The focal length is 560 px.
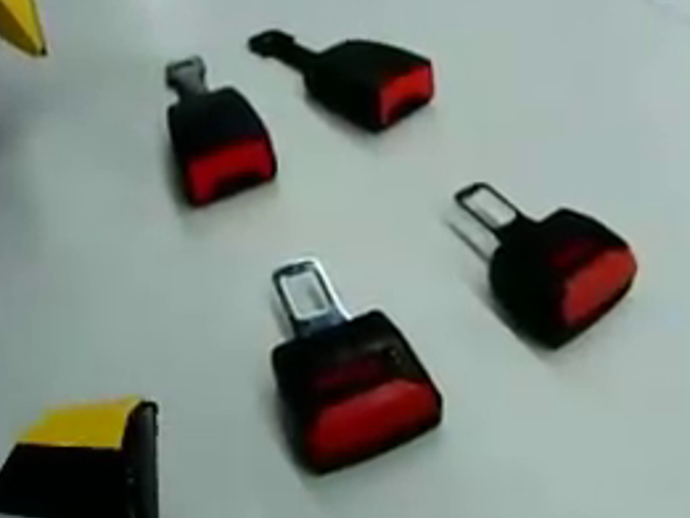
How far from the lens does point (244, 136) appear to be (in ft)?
0.92

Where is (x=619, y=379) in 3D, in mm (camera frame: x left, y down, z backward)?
(-109, 54, -207)

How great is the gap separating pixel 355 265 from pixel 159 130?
167 millimetres

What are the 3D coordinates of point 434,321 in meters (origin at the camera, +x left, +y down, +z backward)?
(-0.037, 0.027, -0.236)

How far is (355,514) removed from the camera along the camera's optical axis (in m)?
0.19

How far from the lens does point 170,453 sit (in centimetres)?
20.4

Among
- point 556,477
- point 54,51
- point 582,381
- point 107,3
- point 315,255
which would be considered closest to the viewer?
point 556,477

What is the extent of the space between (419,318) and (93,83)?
0.31 m

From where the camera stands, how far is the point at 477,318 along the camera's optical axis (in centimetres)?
23.5

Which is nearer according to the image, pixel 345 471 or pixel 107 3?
pixel 345 471

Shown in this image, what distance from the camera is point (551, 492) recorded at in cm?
18.2

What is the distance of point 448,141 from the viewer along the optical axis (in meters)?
0.31

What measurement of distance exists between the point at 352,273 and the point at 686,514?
0.572ft

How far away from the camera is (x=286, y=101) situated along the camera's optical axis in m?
0.35

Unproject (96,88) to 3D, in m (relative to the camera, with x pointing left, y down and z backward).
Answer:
(0.191, -0.116, -0.380)

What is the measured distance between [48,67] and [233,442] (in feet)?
1.20

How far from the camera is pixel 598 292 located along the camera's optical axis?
0.688 feet

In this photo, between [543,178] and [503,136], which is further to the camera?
[503,136]

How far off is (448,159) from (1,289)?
256mm

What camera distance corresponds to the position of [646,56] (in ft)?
1.20

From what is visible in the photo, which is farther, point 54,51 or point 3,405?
point 54,51

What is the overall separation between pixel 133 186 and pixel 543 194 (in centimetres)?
22.7

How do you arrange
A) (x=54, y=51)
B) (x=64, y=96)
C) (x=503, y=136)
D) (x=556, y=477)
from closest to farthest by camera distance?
(x=556, y=477)
(x=503, y=136)
(x=64, y=96)
(x=54, y=51)
